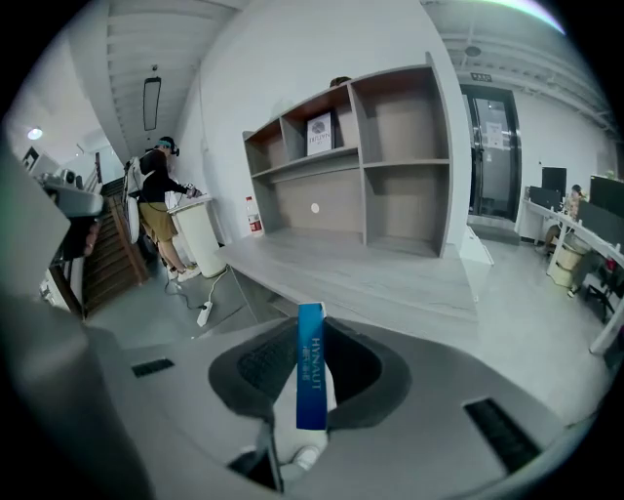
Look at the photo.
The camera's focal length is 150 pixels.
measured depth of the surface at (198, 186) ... 179 centimeters.
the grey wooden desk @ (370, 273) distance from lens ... 36 centimeters.
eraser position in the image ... Not in this picture.
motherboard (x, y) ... No motherboard in view.
